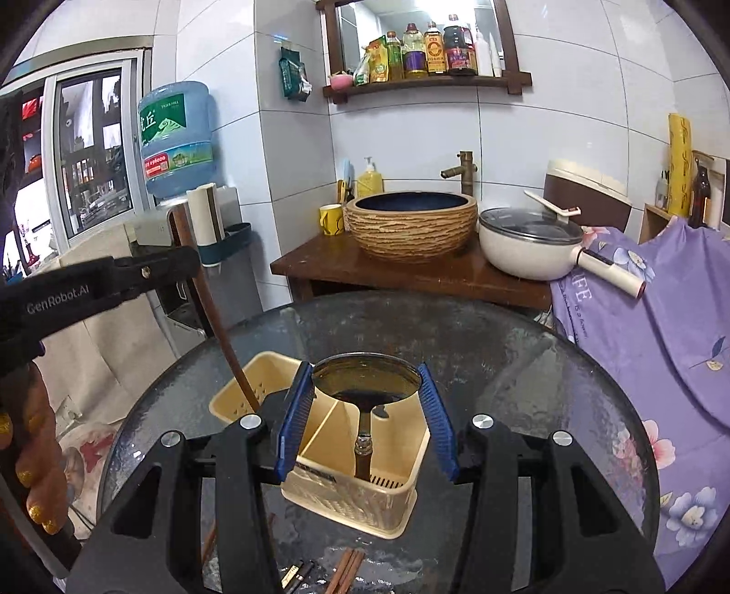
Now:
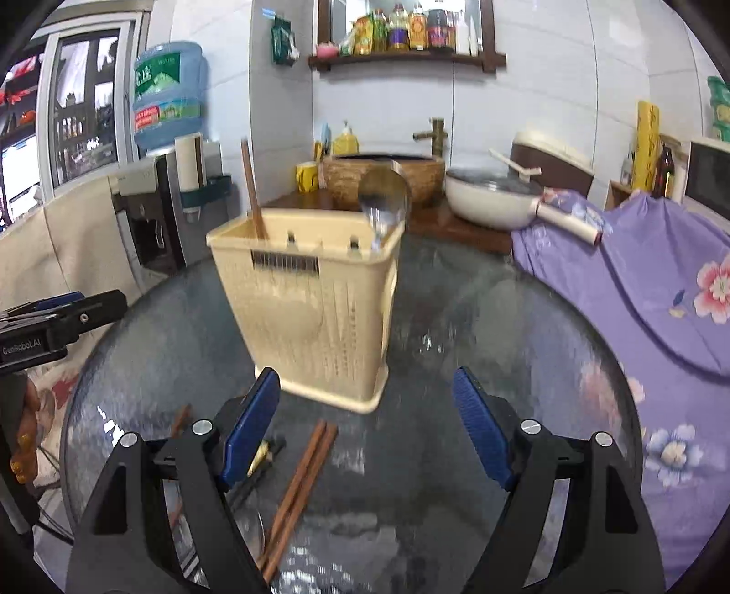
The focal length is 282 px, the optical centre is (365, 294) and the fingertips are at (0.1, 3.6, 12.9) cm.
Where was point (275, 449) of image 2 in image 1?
[304, 570]
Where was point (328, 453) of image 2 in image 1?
[356, 575]
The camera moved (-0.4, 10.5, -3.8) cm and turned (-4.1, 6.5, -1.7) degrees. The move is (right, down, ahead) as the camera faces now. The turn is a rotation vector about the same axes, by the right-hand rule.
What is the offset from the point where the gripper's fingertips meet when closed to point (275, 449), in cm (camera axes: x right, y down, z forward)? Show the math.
Same point in image 1: (304, 570)
Lens distortion: too large to triangulate
Estimated depth ≈ 20.1 cm
Right of the camera ≈ -7.5 cm
Down from the camera ≈ 12.9 cm
Offset = (right, down, depth) - fingertips = (-7.5, 12.9, 20.1) - (0.1, 3.6, 12.9) = (-7.6, 9.3, 7.2) cm
Would the fingertips close on that exact spot? no
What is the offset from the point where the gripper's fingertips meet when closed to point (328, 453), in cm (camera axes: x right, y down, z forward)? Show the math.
Same point in image 1: (356, 575)
Lens distortion: too large to triangulate
Estimated depth ≈ 20.8 cm
Right of the camera ≈ -3.0 cm
Down from the camera ≈ 13.4 cm
Offset = (right, down, depth) - fingertips = (-3.0, 13.4, 20.8) - (0.1, 3.6, 12.9) = (-3.1, 9.8, 7.9) cm
Would the fingertips close on that exact spot? no
